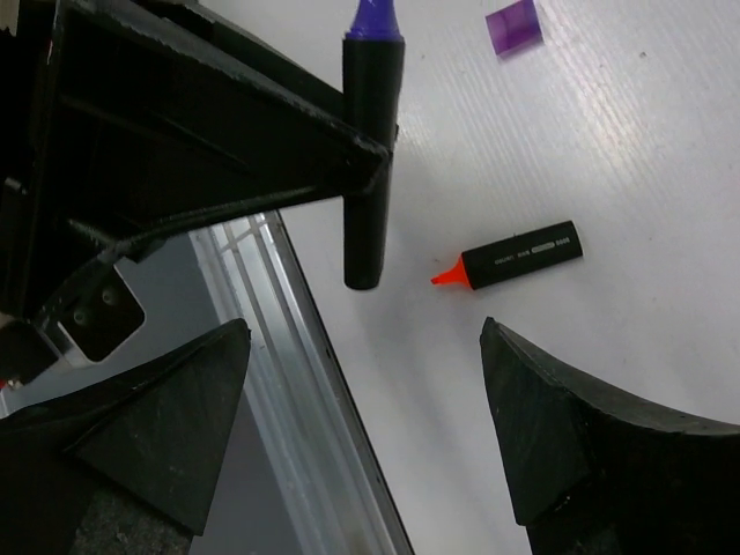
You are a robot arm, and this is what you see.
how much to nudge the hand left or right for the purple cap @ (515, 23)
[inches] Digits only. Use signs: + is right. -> 3.6
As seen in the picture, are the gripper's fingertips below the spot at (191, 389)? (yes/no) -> no
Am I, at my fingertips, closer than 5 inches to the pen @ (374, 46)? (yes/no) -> yes
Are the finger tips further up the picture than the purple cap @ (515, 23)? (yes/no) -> no
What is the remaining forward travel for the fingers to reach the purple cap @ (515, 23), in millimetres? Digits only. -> 228
